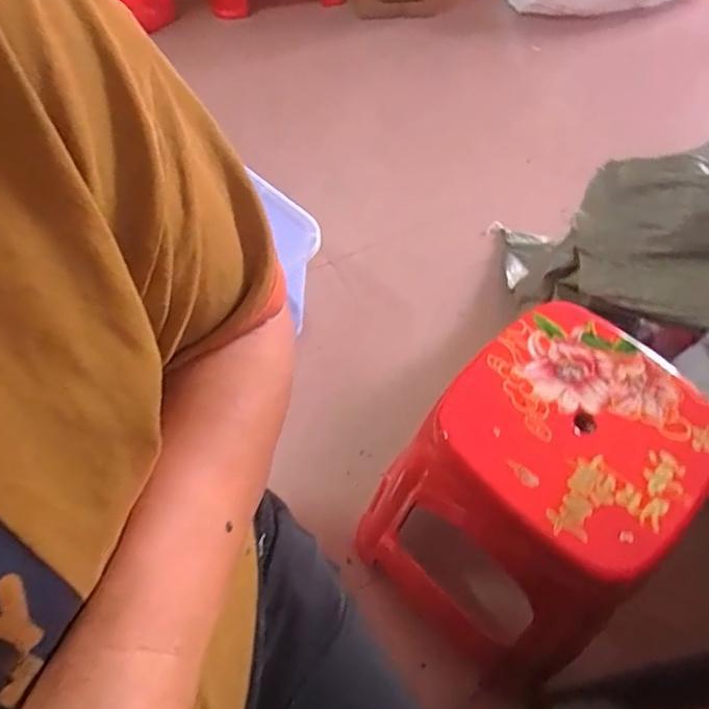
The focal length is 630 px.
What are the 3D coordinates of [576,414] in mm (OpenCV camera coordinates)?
(233, 63, 653)

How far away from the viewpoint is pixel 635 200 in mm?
982

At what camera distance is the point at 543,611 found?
0.648 metres

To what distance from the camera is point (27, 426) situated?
0.197 metres

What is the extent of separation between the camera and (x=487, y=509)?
2.086ft

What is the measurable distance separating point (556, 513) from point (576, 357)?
0.179 m

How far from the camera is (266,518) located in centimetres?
46.9

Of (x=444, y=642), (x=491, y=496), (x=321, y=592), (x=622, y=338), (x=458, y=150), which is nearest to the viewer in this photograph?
(x=321, y=592)

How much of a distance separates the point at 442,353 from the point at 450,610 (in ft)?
1.781

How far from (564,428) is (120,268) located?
1.766ft

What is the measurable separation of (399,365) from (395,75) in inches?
35.83

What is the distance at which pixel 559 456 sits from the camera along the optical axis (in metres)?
0.631

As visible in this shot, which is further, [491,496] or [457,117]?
[457,117]

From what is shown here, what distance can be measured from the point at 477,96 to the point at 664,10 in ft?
1.939

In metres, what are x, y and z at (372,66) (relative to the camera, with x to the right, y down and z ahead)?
(0.051, -0.810, 1.709)

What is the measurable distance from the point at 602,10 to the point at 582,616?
66.79 inches

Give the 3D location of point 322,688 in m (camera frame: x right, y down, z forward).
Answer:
(-0.020, 0.218, 0.429)

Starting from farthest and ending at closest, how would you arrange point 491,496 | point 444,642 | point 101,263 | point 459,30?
point 459,30, point 444,642, point 491,496, point 101,263

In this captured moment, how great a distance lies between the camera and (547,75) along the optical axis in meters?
1.610

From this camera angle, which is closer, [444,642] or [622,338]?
[622,338]

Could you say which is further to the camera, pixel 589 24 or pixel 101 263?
pixel 589 24

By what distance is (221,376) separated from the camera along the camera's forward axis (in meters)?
0.302

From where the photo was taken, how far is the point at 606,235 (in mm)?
986
